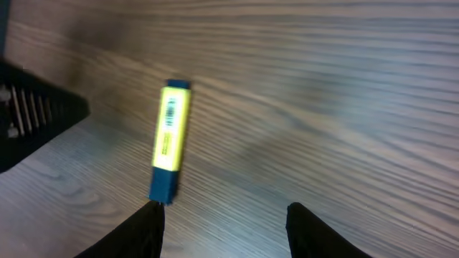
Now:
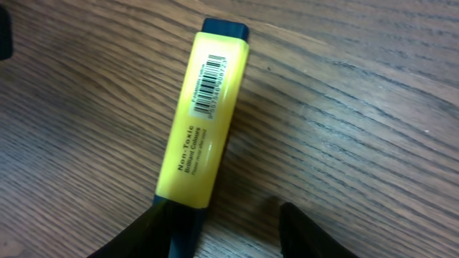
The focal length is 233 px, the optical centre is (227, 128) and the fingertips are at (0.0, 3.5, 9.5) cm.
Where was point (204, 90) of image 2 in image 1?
[169, 115]
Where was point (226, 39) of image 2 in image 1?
[176, 89]
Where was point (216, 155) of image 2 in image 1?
[178, 145]
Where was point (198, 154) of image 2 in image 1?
[169, 145]
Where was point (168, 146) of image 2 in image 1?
[156, 143]
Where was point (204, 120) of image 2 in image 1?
[170, 129]
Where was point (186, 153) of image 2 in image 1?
[164, 145]
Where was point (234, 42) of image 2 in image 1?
[180, 91]
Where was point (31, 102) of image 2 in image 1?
[94, 123]
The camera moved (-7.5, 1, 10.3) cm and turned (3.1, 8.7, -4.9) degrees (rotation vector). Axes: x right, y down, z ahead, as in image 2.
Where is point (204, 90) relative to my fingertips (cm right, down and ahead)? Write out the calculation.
Match in image 1: (169, 115)
Lens distortion: small
With the camera's turn undone = (169, 115) rotated by (-3.1, -8.7, 4.9) degrees = (131, 121)
Shift in x = 131 - 204 = -73 px
Pixels from centre = 131 - 227 = -96 px
Depth = (focal length * move right - pixels from centre * move ahead) / shift = (233 * (-7.5) - (-96) * 10.3) / (-73) = (-1747.5 - (-988.8)) / (-73) = -758.7 / (-73) = 10.4 cm
Right of the camera = (x - centre x) * depth / focal length = (204 - 227) * 10.4 / 233 = -1.0 cm
Down from the camera = (y - centre y) * depth / focal length = (90 - 128) * 10.4 / 233 = -1.7 cm
Offset = (right, down, depth) - fingertips = (-1.0, -1.7, 10.4) - (0.0, 3.5, 9.5) = (-1.0, -5.2, 0.9) cm
Between the fingers? no
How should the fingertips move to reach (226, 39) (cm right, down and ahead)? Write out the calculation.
Match in image 1: (176, 89)
Lens distortion: small
With the camera's turn undone = (176, 89) rotated by (-3.1, -8.7, 4.9) degrees = (141, 94)
Shift in x = 141 - 226 = -85 px
Pixels from centre = 141 - 227 = -86 px
Depth = (focal length * move right - pixels from centre * move ahead) / shift = (233 * (-7.5) - (-86) * 10.3) / (-85) = (-1747.5 - (-885.8)) / (-85) = -861.7 / (-85) = 10.1 cm
Right of the camera = (x - centre x) * depth / focal length = (226 - 227) * 10.1 / 233 = 0.0 cm
Down from the camera = (y - centre y) * depth / focal length = (39 - 128) * 10.1 / 233 = -3.9 cm
Offset = (right, down, depth) - fingertips = (0.0, -3.9, 10.1) - (0.0, 3.5, 9.5) = (0.0, -7.4, 0.6) cm
Between the fingers? no
